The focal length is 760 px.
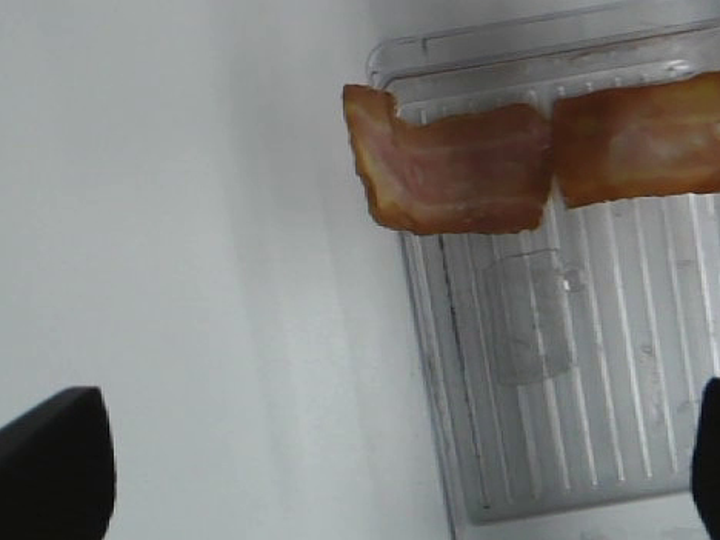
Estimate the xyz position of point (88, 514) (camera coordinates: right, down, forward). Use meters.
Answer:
(-0.039, 0.035, 0.115)

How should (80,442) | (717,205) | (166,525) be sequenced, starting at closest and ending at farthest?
(80,442) → (717,205) → (166,525)

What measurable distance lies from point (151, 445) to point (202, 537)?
4.2 cm

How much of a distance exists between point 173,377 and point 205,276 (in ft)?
0.139

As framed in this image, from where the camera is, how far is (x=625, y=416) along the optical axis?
303mm

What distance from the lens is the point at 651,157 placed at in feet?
0.945

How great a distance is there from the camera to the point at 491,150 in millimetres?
291

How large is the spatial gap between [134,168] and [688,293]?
0.224 m

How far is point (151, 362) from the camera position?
1.010 ft

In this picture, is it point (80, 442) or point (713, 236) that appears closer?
point (80, 442)

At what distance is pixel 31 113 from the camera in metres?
0.300

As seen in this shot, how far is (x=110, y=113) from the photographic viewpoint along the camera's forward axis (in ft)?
0.981

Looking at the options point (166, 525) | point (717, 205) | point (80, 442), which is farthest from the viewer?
point (166, 525)

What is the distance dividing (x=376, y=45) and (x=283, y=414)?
15.1cm

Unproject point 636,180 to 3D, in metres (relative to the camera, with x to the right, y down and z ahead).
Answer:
(0.107, -0.035, 0.289)

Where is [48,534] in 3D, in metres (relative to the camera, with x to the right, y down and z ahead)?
(-0.040, 0.034, 0.104)

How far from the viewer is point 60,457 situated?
0.349ft

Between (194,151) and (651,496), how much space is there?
22.8cm

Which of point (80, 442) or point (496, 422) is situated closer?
point (80, 442)

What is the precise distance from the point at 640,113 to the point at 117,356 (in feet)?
0.738

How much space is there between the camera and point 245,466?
311 mm

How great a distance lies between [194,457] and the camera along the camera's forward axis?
31.1cm
